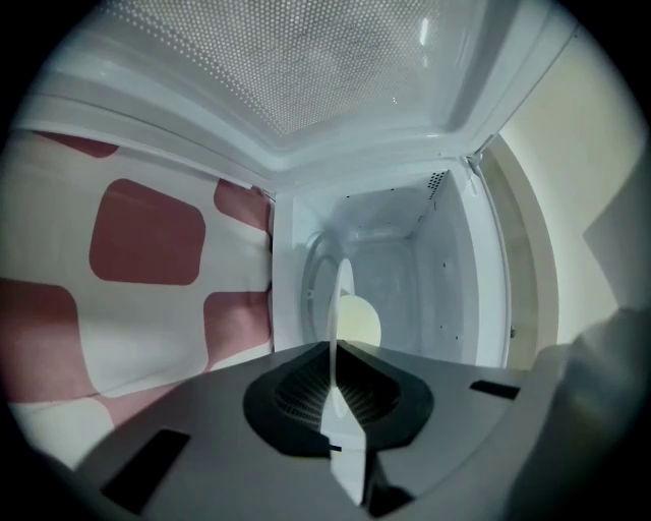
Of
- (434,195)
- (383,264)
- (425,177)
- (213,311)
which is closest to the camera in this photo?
(213,311)

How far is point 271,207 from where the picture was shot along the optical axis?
196 mm

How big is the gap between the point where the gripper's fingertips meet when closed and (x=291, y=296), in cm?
6.9

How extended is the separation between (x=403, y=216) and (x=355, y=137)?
0.649ft

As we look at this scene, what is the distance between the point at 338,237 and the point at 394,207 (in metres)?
0.139

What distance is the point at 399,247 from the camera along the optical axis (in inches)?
14.16

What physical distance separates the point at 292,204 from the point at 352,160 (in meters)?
0.083

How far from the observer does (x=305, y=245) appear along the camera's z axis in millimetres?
189

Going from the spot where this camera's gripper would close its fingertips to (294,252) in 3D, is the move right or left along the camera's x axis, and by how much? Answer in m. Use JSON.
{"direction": "left", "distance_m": 0.045}

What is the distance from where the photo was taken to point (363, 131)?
95 mm

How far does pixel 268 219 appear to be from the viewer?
192 mm

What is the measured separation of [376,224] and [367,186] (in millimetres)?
166

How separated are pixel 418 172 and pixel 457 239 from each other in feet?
0.266

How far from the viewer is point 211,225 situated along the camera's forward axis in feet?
0.385

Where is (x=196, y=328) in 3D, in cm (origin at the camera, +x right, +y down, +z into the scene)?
(-10.5, 5.1, 9.6)

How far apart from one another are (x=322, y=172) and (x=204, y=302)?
0.535 feet

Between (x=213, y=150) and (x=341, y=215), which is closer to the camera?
(x=213, y=150)

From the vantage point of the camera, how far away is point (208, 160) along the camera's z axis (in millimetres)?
89

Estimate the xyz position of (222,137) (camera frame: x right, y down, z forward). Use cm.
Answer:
(-7.1, -8.6, 7.4)

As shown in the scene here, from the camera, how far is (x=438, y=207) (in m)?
0.165

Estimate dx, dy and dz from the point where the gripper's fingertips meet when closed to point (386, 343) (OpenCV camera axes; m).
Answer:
(0.140, 0.147, 0.240)

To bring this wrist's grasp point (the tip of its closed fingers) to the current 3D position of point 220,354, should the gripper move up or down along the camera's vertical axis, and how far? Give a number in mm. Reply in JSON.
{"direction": "down", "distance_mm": 28}

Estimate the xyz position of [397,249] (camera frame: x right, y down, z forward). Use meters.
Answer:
(0.173, -0.036, 0.362)

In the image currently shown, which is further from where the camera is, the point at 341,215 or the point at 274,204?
the point at 341,215

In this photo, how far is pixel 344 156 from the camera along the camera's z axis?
4.65 inches

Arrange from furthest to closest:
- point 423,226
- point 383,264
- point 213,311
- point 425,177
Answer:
point 383,264
point 423,226
point 425,177
point 213,311

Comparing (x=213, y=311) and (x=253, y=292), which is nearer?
(x=213, y=311)
